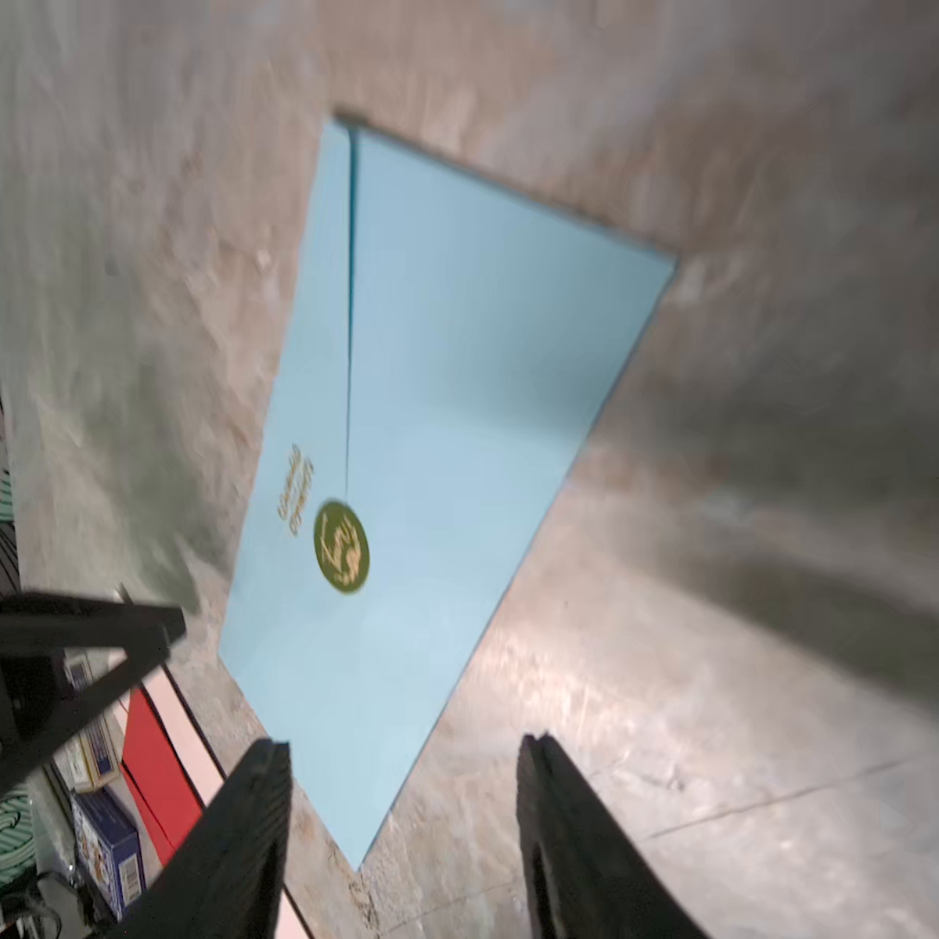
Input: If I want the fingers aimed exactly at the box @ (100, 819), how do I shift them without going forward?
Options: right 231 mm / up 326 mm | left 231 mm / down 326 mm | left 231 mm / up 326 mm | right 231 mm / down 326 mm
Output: left 231 mm / down 326 mm
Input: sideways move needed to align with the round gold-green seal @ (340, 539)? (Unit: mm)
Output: Left 20 mm.
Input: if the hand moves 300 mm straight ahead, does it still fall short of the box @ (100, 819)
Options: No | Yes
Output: No
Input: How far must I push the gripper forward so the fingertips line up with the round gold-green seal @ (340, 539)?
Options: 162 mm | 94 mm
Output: 94 mm
